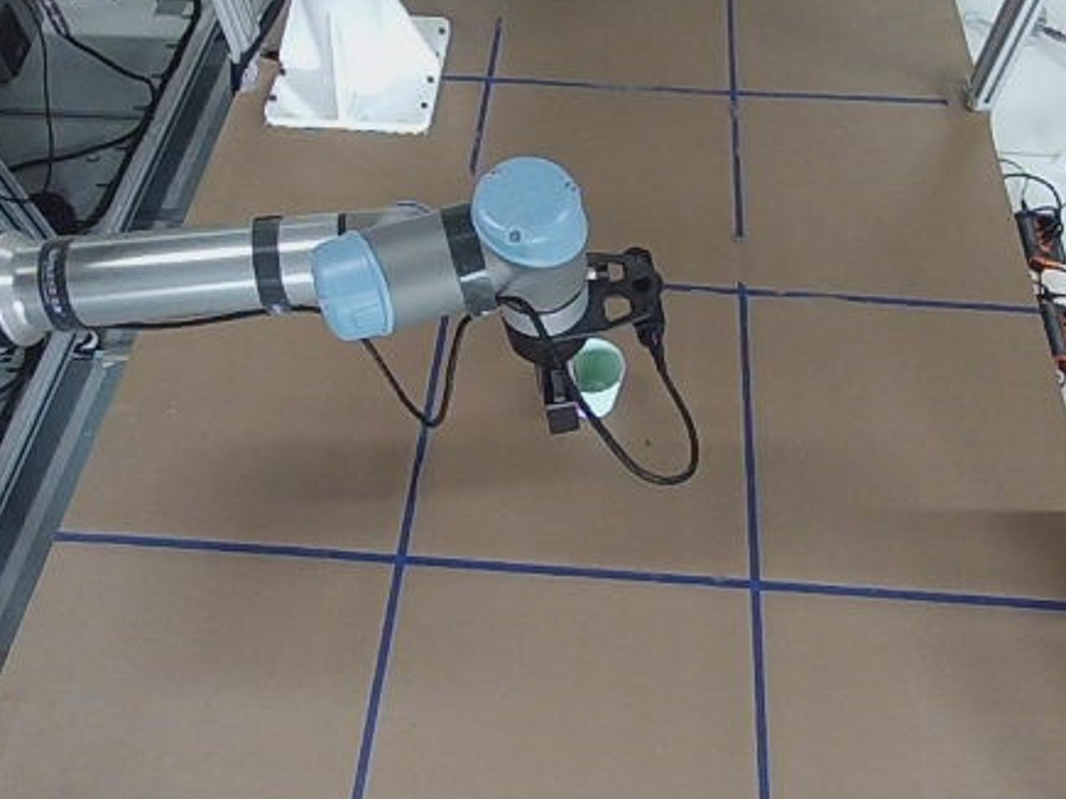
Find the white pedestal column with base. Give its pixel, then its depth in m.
(356, 57), 1.383 m
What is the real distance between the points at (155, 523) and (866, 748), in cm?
81.5
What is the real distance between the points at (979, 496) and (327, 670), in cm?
76.3
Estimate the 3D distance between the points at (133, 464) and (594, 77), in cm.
89.5
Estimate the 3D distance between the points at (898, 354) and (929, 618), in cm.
34.3
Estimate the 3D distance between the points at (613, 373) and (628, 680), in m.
0.33
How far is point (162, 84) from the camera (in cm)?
252.6
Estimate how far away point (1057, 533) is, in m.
1.04
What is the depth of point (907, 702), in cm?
93.6
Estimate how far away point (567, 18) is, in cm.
157.5
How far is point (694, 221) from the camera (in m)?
1.31
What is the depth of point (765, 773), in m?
0.90
